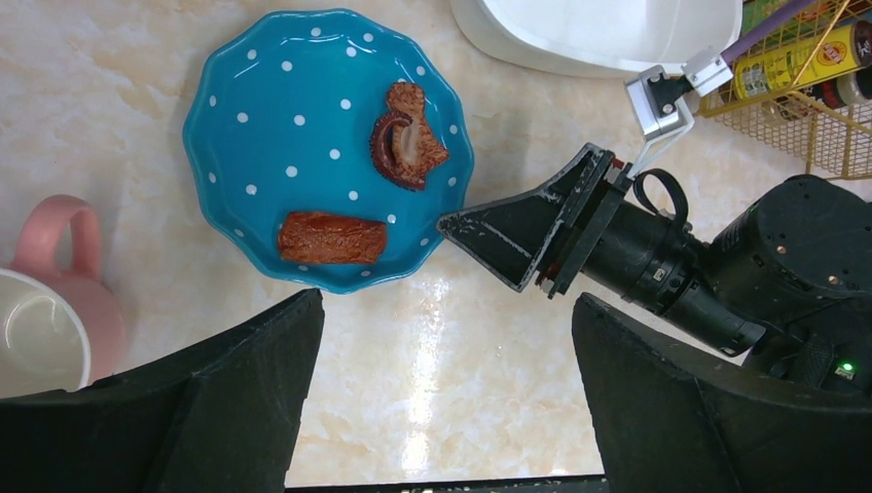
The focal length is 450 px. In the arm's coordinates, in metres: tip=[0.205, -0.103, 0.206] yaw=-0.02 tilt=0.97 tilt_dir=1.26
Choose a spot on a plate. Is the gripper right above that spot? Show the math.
Plate: at (298, 79)
Spot straight below the gripper: (345, 284)
Error right in the picture ~ -0.034 m
Error up in the picture ~ 0.144 m
Picture right, in the arm's axes = (cos(yaw), sin(yaw)) = (cos(-0.02), sin(-0.02)) = (1.000, -0.020)
Picture up, in the arm's axes = (-sin(yaw), cos(yaw)) = (0.020, 1.000)
Move = error right * picture right + error up * picture up = -0.034 * (1.000, -0.020) + 0.144 * (0.020, 1.000) = (-0.031, 0.145) m
Goal = tip + move = (0.205, -0.103) + (-0.031, 0.145) = (0.174, 0.042) m
Length of the move = sqrt((-0.031)**2 + 0.145**2) = 0.148 m
Lined up (within 0.02 m)? 0.148 >= 0.02, so no
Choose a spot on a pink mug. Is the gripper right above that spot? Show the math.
Pink mug: at (65, 338)
Spot straight below the gripper: (345, 284)
Error right in the picture ~ -0.165 m
Error up in the picture ~ -0.032 m
Picture right, in the arm's axes = (cos(yaw), sin(yaw)) = (cos(-0.02), sin(-0.02)) = (1.000, -0.020)
Picture up, in the arm's axes = (-sin(yaw), cos(yaw)) = (0.020, 1.000)
Move = error right * picture right + error up * picture up = -0.165 * (1.000, -0.020) + (-0.032) * (0.020, 1.000) = (-0.166, -0.029) m
Goal = tip + move = (0.205, -0.103) + (-0.166, -0.029) = (0.039, -0.132) m
Length of the move = sqrt((-0.166)**2 + (-0.029)**2) = 0.169 m
Lined up (within 0.02 m)? 0.169 >= 0.02, so no
